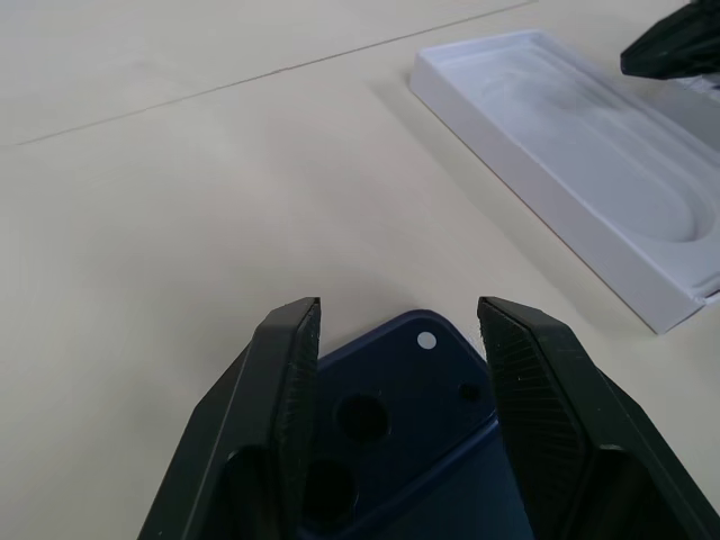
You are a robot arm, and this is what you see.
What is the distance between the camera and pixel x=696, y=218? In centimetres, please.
20.6

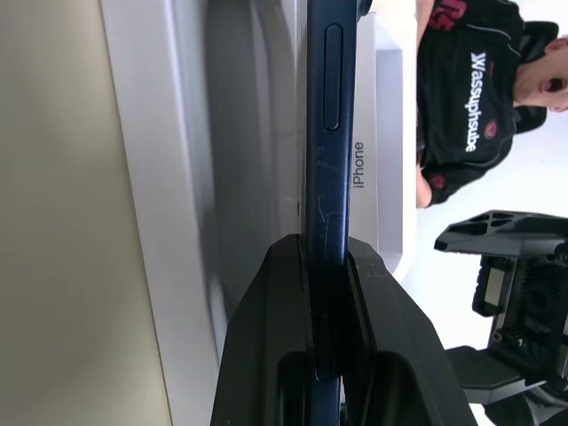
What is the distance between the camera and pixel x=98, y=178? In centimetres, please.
8.5

